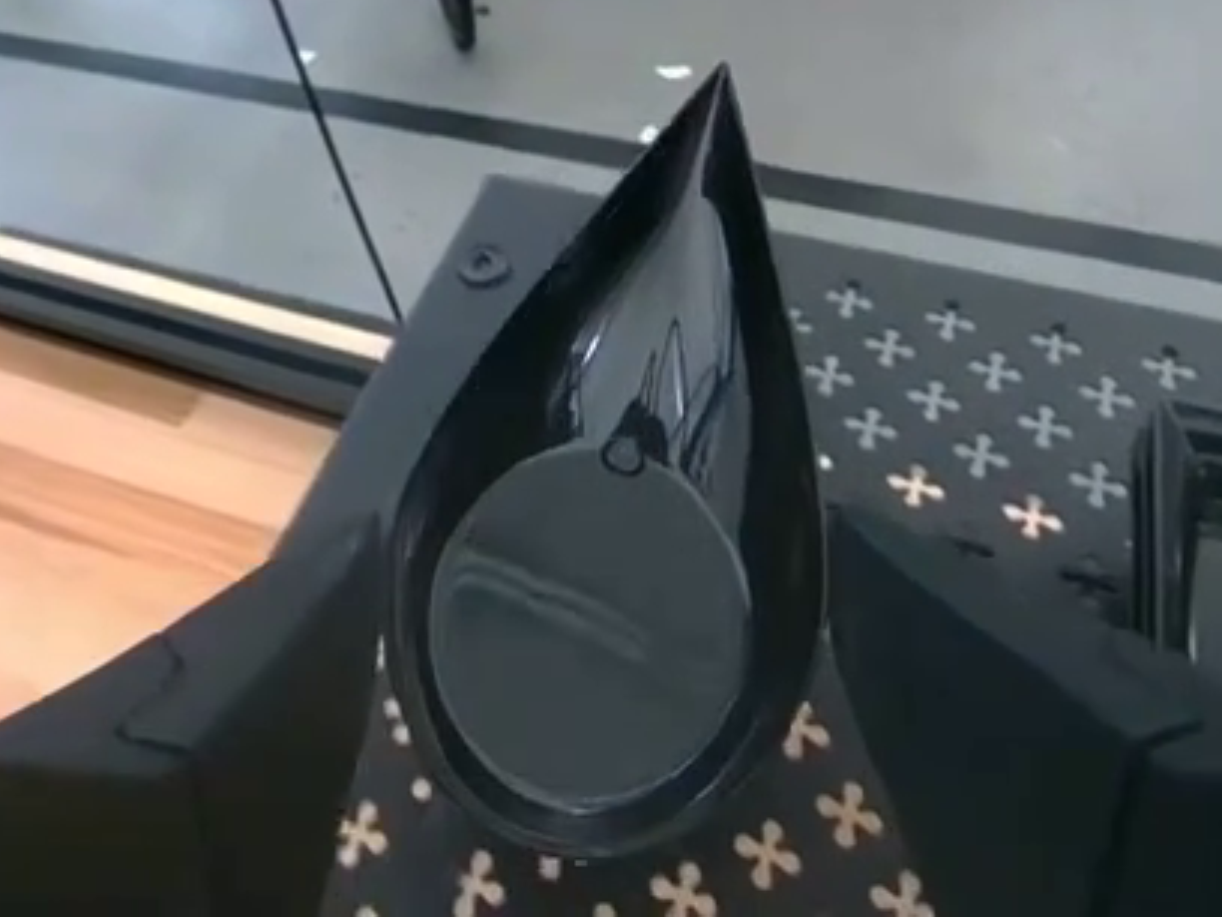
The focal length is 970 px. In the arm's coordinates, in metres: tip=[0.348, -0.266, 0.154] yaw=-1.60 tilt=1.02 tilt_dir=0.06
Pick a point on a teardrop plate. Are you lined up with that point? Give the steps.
Teardrop plate: at (603, 513)
Spot straight below the gripper: (613, 547)
Gap right in the picture ≈ -0.001 m
Gap up in the picture ≈ 0.002 m
Picture right, in the arm's axes = (cos(yaw), sin(yaw)) = (cos(-1.60), sin(-1.60)) = (-0.029, -1.000)
Picture up, in the arm's axes = (-sin(yaw), cos(yaw)) = (1.000, -0.029)
Move = gap right × picture right + gap up × picture up = -0.001 × (-0.029, -1.000) + 0.002 × (1.000, -0.029) = (0.002, 0.001) m
New position = tip + move = (0.348, -0.266) + (0.002, 0.001) = (0.350, -0.265) m
Length of the move = √(0.002² + 0.001²) = 0.002 m
Lined up (within 0.02 m)? 0.002 < 0.02, so yes
